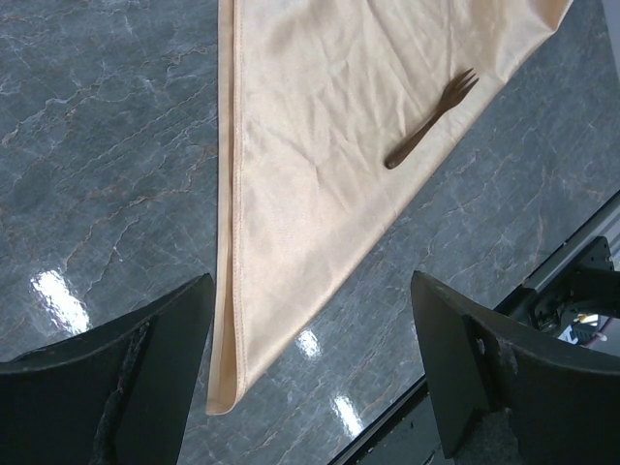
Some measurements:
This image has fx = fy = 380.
Question: Pixel <72, 373> to the napkin located at <319, 145>, how far?
Answer: 30 cm.

Question: Depth reading at the napkin located at <319, 145>?
Answer: 35 cm.

Question: Distance of pixel <217, 336> from the lens?
Answer: 31 cm.

Question: Can you tell how far pixel <573, 313> is from the camera?
Answer: 53 cm.

Question: Could you check if pixel <305, 374> is closer to the camera than 80 cm?
Answer: Yep.

Question: How far off is pixel <510, 444> from whoever took this picture?
Answer: 7 cm.

Question: Could you work out the distance between pixel <305, 374> and pixel <573, 313>?
Answer: 42 cm.

Question: depth check: pixel <435, 126> vs pixel <148, 152>, which is farther
Answer: Pixel <435, 126>.

